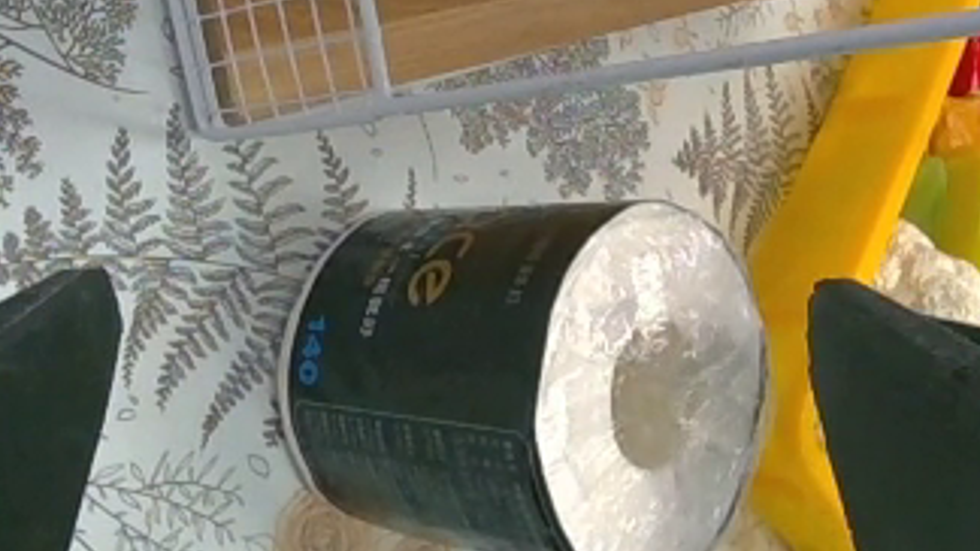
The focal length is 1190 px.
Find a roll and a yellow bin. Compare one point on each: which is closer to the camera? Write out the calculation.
Roll: pixel (530, 386), depth ≈ 27.8 cm
Yellow bin: pixel (833, 225), depth ≈ 49.9 cm
Compare the depths: 27.8 < 49.9
Answer: roll
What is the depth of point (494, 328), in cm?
28.9
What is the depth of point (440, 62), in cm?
38.4
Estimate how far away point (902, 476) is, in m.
0.118
